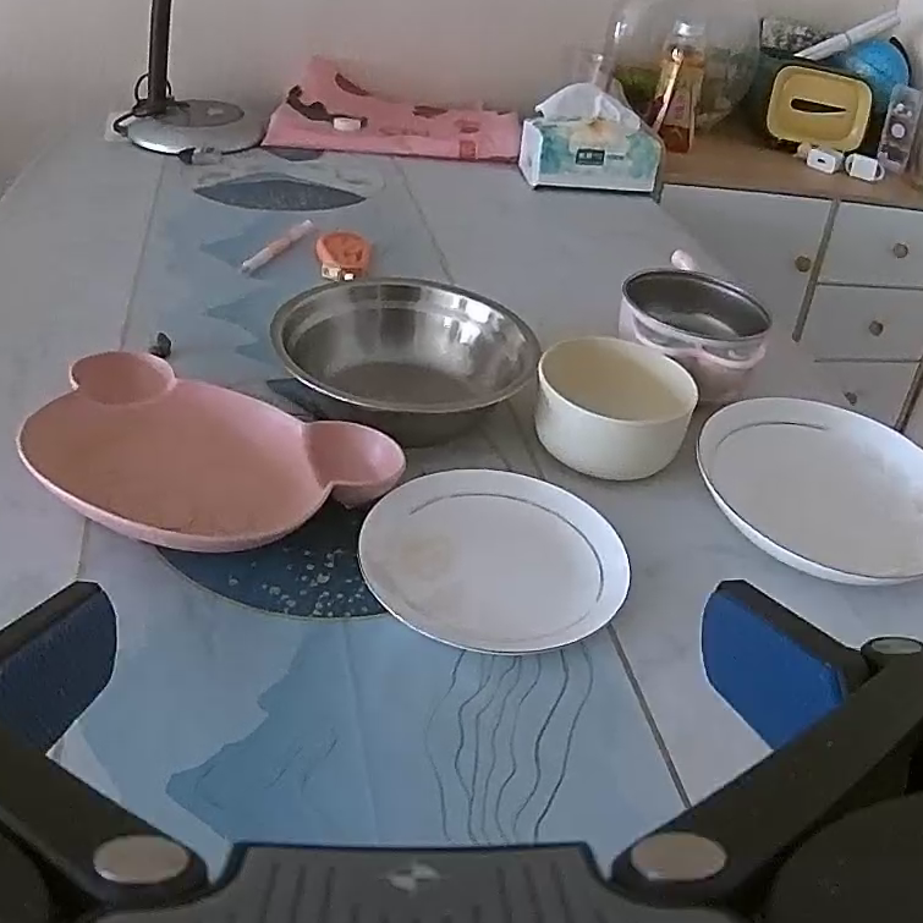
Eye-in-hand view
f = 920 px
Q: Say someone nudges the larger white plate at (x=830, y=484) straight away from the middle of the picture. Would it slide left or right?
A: Right.
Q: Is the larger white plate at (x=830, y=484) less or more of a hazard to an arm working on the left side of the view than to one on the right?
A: Less.
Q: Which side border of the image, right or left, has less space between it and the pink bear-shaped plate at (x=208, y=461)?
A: Left.
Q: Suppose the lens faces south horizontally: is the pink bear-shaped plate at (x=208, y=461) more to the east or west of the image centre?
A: East.
